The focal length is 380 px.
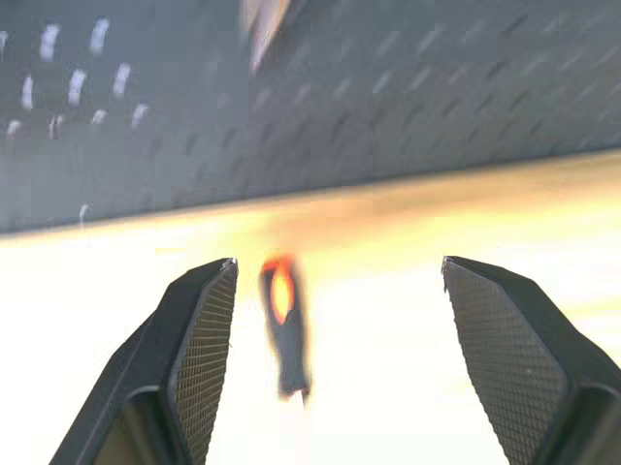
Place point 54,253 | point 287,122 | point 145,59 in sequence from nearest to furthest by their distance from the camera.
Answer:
point 145,59 → point 287,122 → point 54,253

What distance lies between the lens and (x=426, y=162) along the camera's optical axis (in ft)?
0.875

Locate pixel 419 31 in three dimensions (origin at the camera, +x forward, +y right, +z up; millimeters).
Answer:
(191, 55, 103)

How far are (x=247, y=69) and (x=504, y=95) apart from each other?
0.505 feet

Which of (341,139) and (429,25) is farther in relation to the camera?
(341,139)

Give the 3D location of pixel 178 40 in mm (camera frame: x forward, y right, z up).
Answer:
(179, -63, 92)

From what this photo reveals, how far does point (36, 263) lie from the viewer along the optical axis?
0.265 meters

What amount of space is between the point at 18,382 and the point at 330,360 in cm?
18.1

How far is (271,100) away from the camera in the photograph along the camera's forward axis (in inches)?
8.36

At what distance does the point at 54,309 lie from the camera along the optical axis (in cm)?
24.4

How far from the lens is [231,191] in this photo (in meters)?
0.267

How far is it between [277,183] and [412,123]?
9.7 cm

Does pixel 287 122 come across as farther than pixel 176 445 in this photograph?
Yes

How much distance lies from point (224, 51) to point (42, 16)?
0.253 feet

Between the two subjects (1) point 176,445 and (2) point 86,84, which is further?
(2) point 86,84

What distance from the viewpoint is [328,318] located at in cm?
22.8

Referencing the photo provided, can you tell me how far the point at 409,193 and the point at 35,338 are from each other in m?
0.264

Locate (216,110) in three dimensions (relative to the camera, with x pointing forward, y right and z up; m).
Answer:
(0.214, -0.053, 0.070)

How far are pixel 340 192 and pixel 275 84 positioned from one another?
100 mm

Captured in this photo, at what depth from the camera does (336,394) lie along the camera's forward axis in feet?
0.663

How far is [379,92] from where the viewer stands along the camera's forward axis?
0.217 meters

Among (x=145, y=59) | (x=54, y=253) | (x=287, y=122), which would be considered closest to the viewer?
(x=145, y=59)

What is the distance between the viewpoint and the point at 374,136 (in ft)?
0.793
